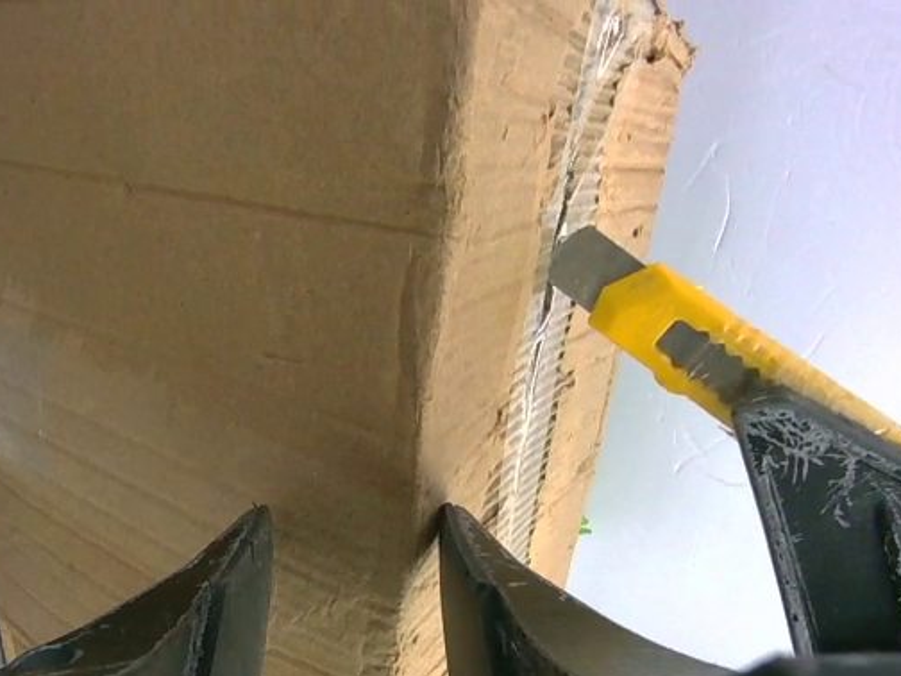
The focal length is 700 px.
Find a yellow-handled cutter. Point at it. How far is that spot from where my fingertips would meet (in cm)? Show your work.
Where the fingertips would meet: pixel (352, 522), depth ≈ 14.9 cm
Yellow-handled cutter: pixel (707, 356), depth ≈ 16.5 cm
Ahead = object depth − fingertip depth = 16.5 − 14.9 = 1.6 cm
Right of the fingertips ≈ 8.4 cm
Down from the fingertips ≈ -3.7 cm
Total distance = √(ahead² + right² + down²) = √(1.6² + 8.4² + (-3.7)²) = 9.3 cm
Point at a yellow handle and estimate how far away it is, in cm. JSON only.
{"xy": [648, 303], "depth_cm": 16.8}
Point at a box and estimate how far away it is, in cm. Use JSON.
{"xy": [242, 236], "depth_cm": 13.0}
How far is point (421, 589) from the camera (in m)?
0.145
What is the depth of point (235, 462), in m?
0.151
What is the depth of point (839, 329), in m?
0.647
